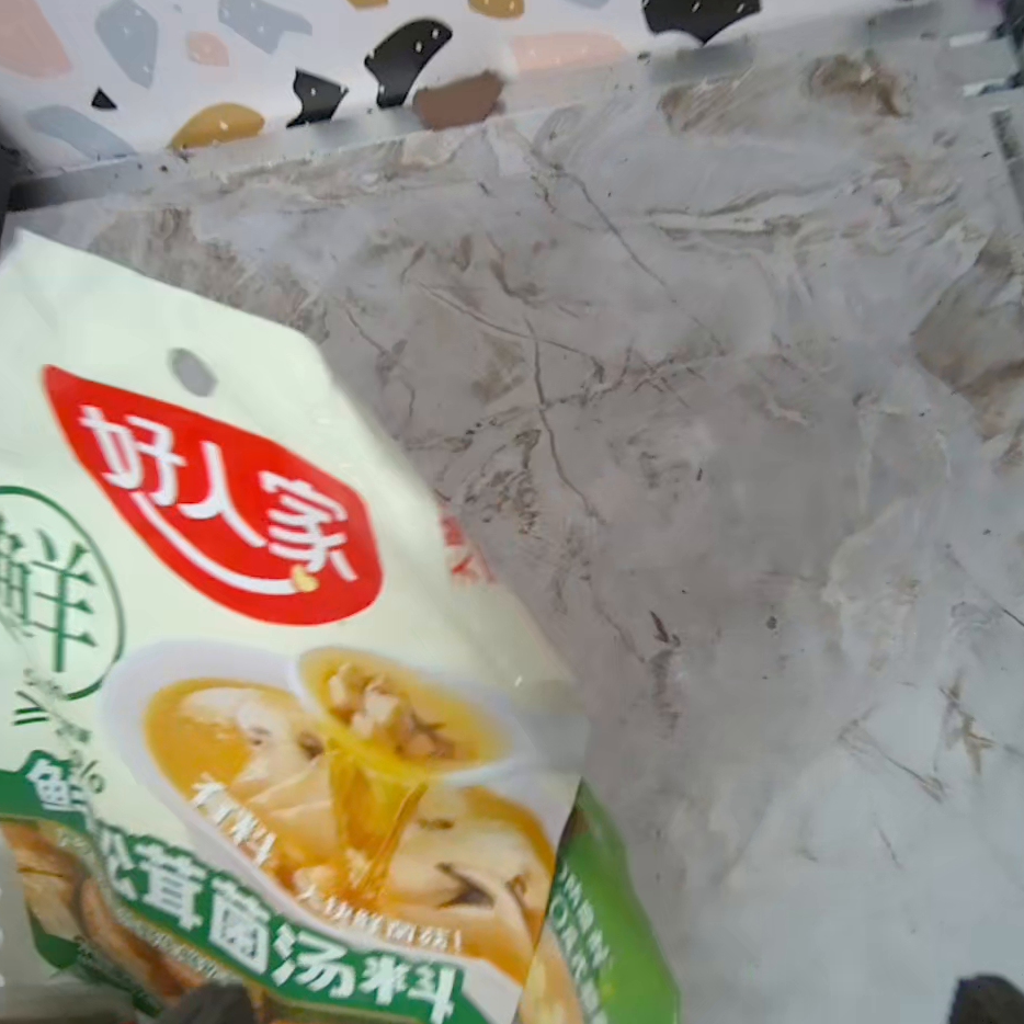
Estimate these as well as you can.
Operator: What does the red label at (236, 511) measure lengthwise? Reply in plain English.
Robot: Around 7.6 cm long.
